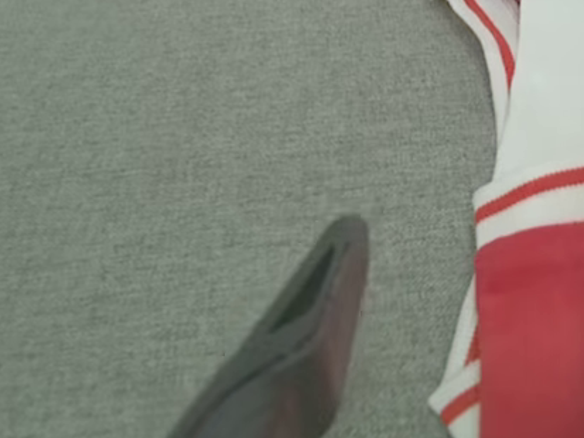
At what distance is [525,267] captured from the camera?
0.455 ft

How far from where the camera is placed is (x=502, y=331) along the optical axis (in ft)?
0.431

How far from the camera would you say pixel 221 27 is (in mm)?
231

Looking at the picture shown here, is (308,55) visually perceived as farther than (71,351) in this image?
Yes

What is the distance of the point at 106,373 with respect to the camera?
157 millimetres

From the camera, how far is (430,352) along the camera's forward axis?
0.463 feet

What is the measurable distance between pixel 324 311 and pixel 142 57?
0.514 feet

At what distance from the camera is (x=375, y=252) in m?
0.159

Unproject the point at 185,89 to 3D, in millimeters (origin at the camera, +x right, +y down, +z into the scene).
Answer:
(-28, -37, 211)

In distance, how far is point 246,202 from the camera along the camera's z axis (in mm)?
177

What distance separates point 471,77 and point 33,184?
0.117 meters

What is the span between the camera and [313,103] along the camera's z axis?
0.195m

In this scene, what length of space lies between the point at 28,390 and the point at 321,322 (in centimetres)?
9.2

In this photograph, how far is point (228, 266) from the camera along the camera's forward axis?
0.547 feet

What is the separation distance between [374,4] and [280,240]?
0.098 m

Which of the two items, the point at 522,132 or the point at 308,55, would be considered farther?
the point at 308,55

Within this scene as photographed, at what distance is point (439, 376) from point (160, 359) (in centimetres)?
5.8

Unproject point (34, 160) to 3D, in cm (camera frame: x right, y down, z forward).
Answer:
(-6.5, -1.5, 20.4)

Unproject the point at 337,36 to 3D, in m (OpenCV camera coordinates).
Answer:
(0.014, -0.056, 0.216)

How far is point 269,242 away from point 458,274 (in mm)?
45
